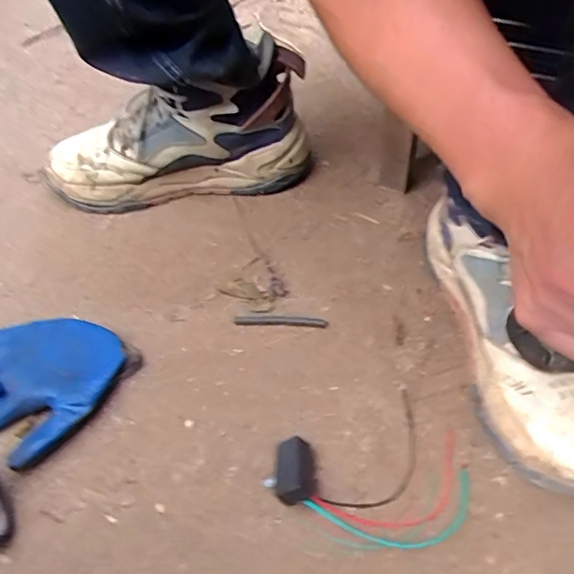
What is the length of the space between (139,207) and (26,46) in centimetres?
41.6

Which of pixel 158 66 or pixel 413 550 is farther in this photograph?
pixel 158 66

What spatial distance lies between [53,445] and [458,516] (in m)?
0.316

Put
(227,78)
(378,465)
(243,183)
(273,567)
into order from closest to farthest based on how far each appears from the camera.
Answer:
(273,567) → (378,465) → (227,78) → (243,183)

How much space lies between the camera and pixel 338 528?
14.95 inches

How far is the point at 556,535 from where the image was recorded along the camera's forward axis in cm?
37.3

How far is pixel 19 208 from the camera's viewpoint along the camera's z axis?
0.618 meters

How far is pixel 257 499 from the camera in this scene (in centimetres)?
39.9

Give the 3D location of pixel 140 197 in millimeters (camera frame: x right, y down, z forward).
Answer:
(-158, -95, 581)

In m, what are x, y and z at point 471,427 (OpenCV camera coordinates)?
(0.148, 0.113, 0.423)

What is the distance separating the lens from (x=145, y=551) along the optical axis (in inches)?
14.94

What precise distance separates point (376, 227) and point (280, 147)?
0.414 feet

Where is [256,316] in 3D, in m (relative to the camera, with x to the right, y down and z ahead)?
(-0.029, 0.028, 0.497)

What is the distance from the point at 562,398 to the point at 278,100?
354 millimetres

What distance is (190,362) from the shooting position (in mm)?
468

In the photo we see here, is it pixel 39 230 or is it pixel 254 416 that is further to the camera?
pixel 39 230

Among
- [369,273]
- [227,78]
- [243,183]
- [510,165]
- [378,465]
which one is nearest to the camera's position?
[510,165]

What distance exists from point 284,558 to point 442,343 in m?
0.224

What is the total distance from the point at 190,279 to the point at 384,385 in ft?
0.707

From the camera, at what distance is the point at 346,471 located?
40.8 cm

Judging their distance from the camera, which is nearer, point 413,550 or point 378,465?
point 413,550

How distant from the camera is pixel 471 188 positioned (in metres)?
0.276

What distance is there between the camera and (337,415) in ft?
1.424
